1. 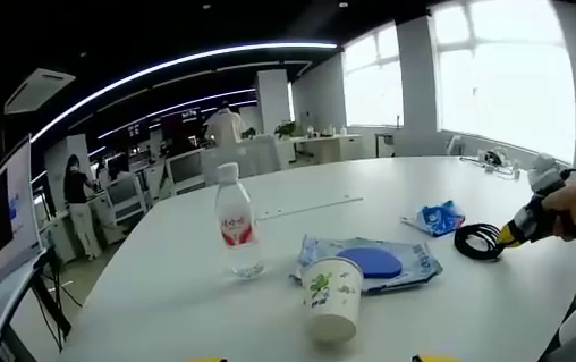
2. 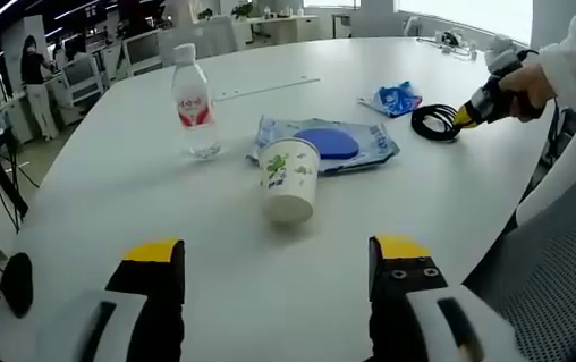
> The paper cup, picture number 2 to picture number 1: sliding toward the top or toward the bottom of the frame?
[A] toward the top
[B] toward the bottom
[B] toward the bottom
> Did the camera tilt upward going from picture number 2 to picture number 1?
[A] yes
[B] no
[A] yes
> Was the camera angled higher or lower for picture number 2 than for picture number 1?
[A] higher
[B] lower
[B] lower
